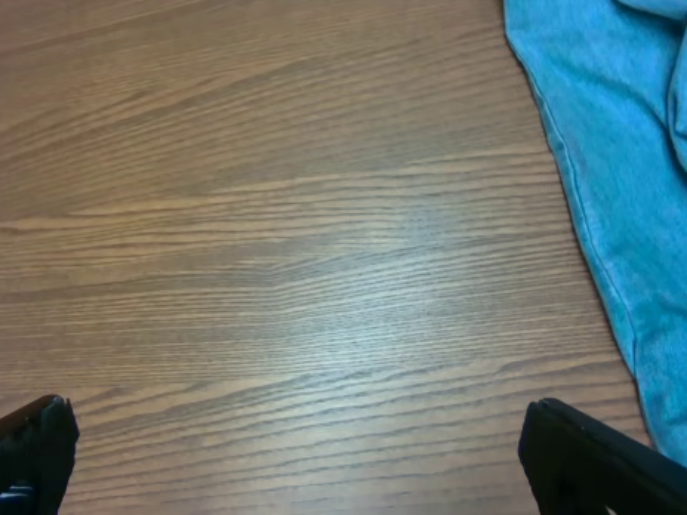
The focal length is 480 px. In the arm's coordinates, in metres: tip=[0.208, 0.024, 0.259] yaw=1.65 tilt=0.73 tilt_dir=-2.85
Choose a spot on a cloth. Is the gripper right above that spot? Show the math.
Cloth: at (646, 55)
Where the gripper would land: (368, 395)
Offset right in the image ≈ 0.216 m
Offset up in the image ≈ 0.243 m
Image right, in the arm's axes = (cos(yaw), sin(yaw)) = (cos(1.65), sin(1.65)) = (-0.079, 0.997)
Image up, in the arm's axes = (-sin(yaw), cos(yaw)) = (-0.997, -0.079)
Move = offset right × image right + offset up × image up = 0.216 × (-0.079, 0.997) + 0.243 × (-0.997, -0.079) = (-0.259, 0.196) m
Target = tip + move = (0.208, 0.024) + (-0.259, 0.196) = (-0.051, 0.220) m
Length of the move = √((-0.259)² + 0.196²) = 0.325 m
Lined up (within 0.02 m)? 0.325 ≥ 0.02, so no
